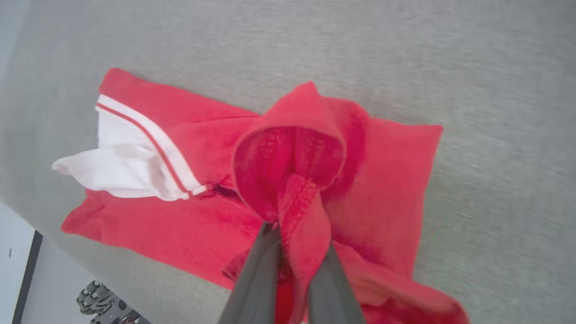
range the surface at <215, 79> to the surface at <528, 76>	0.241m.
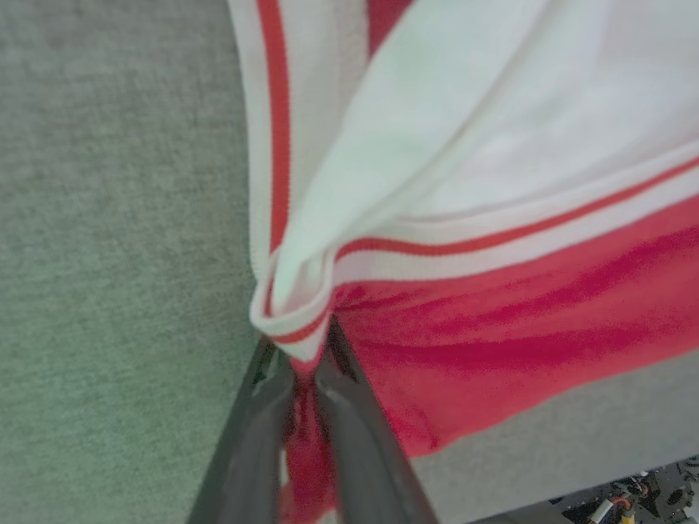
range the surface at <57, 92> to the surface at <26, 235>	0.029m.
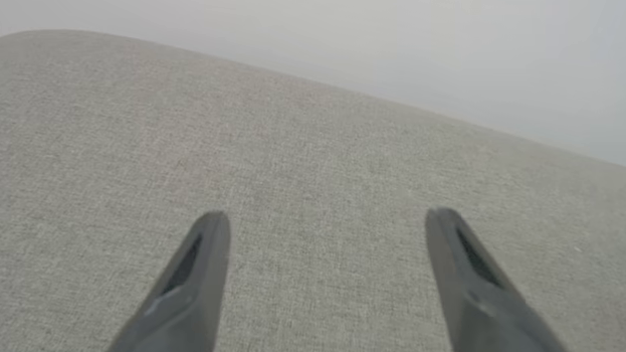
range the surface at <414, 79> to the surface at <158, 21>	0.306m.
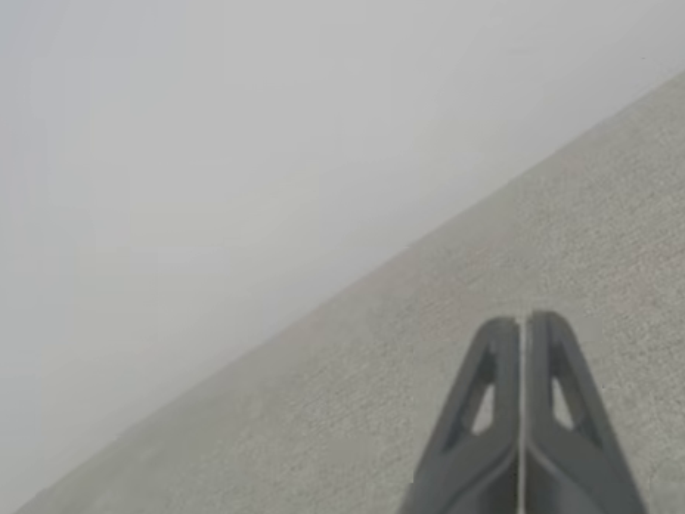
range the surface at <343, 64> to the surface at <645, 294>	0.355m.
